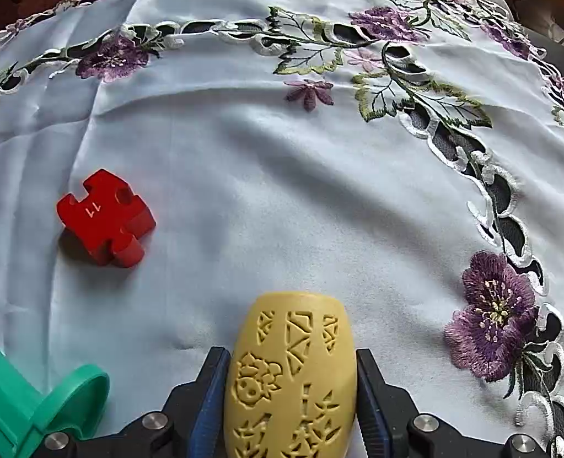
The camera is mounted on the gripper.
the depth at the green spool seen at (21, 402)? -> About 7.7cm.
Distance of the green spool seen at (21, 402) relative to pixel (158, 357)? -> About 5.7cm.
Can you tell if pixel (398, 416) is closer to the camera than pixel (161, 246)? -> Yes.
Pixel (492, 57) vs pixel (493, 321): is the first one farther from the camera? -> Yes.
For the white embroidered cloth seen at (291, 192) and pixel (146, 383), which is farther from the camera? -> The white embroidered cloth seen at (291, 192).
